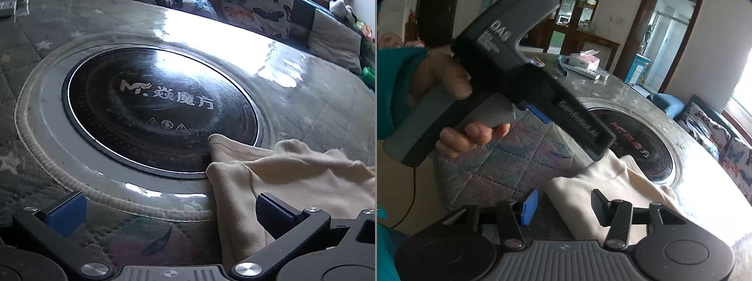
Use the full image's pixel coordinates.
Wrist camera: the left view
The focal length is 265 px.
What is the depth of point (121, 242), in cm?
16.1
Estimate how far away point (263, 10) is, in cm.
173.8
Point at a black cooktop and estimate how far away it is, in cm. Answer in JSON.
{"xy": [160, 108], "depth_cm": 28.0}
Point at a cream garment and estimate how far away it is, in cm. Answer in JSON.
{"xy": [294, 182], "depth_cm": 23.5}
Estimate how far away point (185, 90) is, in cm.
31.9
